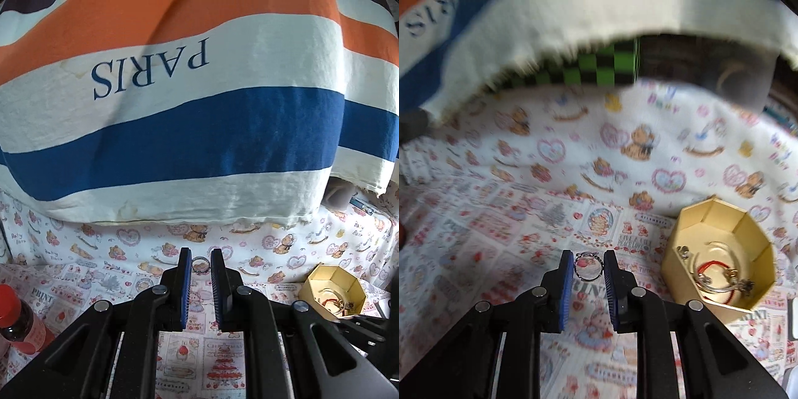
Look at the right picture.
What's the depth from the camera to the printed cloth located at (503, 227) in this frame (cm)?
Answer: 19.6 centimeters
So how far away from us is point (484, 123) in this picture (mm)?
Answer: 197 millimeters
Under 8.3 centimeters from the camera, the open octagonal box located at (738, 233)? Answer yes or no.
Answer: no
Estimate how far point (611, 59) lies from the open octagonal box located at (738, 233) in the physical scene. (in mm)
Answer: 227 millimeters
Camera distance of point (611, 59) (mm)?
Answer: 107 millimeters
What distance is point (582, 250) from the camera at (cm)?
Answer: 18.4 centimeters
